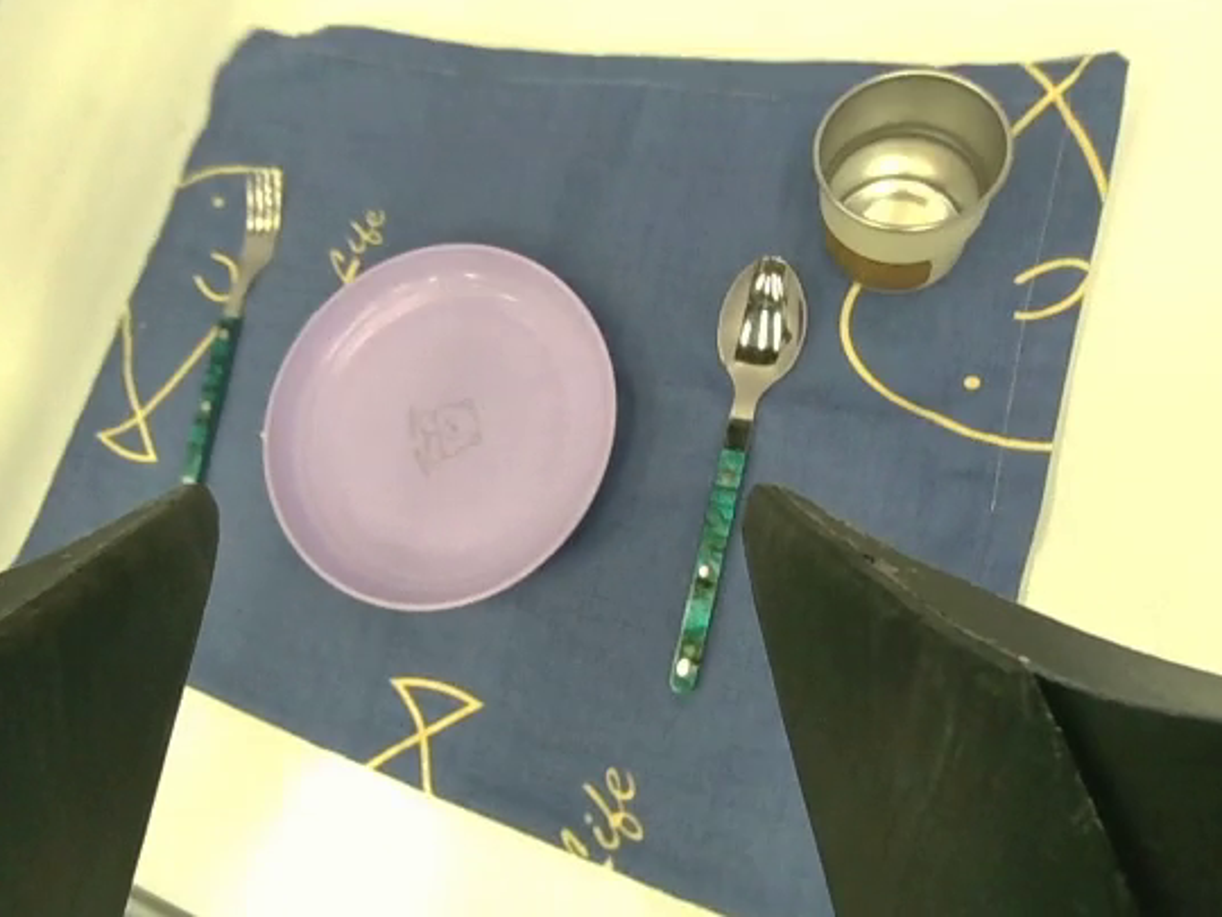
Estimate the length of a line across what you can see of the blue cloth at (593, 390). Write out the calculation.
Real size: about 42.0 cm
Edge pixels: (430, 791), (728, 62)
Size in the image = sqrt((728 - 430)^2 + (791 - 62)^2) = 788 px
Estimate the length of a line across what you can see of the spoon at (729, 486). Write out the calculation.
Real size: about 21.0 cm
Edge pixels: (688, 692), (775, 256)
Size in the image = sqrt((775 - 688)^2 + (692 - 256)^2) = 445 px
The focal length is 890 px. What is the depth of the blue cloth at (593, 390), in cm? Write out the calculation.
Depth = focal length * real size / size in the image = 890 * 42.0 / 788 = 47.4 cm
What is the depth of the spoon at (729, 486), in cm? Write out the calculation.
Depth = focal length * real size / size in the image = 890 * 21.0 / 445 = 42.0 cm
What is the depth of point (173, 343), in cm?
56.8
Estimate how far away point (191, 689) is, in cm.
49.2
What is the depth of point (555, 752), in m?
0.42
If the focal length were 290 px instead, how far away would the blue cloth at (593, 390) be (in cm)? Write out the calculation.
Depth = focal length * real size / size in the image = 290 * 42.0 / 788 = 15.5 cm
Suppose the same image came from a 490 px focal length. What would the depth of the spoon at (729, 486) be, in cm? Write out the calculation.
Depth = focal length * real size / size in the image = 490 * 21.0 / 445 = 23.1 cm
